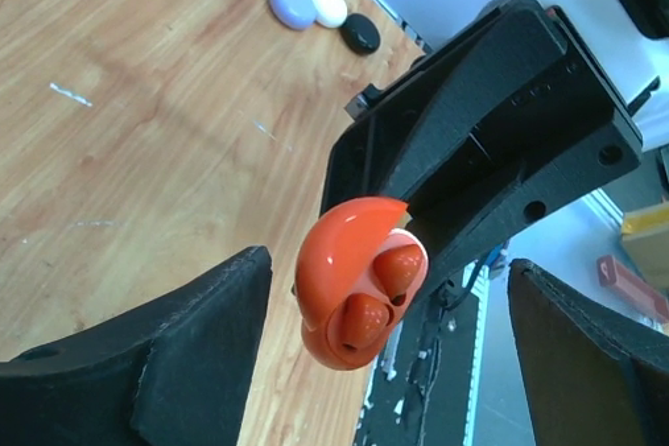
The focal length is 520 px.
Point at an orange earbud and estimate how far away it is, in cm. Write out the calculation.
Pixel: (362, 267)
Opposite edges: (309, 350), (400, 200)
Size in pixels = √((400 - 309)² + (350 - 200)²) = 175 px
Physical size ≈ 5.0 cm
Distance = focal length × physical size / size in pixels = 520 × 5.0 / 175 = 14.9 cm
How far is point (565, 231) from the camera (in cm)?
77.1
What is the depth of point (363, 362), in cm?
14.8
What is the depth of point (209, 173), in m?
0.386
